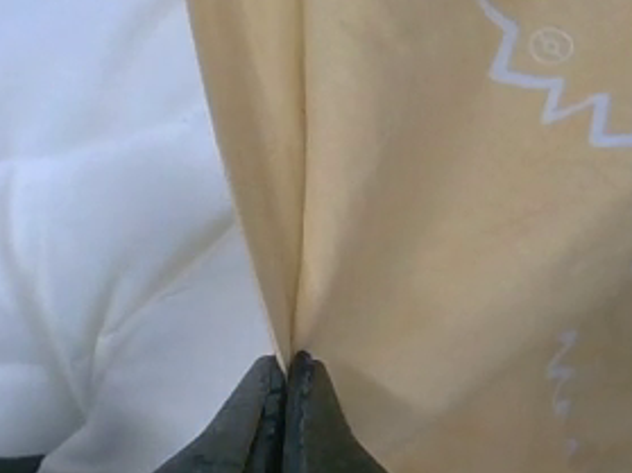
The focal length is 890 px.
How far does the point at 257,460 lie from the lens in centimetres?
9.8

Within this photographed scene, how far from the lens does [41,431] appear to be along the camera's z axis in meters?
0.29

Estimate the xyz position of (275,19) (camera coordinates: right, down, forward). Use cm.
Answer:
(-1.2, -6.2, 25.5)

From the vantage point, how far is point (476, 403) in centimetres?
24.1

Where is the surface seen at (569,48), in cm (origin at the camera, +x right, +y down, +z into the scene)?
(7.0, -5.2, 24.7)

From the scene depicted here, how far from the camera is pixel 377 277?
0.739ft

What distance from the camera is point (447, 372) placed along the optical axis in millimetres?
222

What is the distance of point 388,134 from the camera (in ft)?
0.77

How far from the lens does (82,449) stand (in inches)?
10.70

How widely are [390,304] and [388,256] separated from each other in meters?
0.01

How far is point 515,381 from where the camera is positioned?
24.6 cm

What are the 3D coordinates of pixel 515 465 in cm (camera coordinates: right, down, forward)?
(5.6, 6.4, 24.6)

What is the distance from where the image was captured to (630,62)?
24.1 cm

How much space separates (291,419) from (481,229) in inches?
5.22
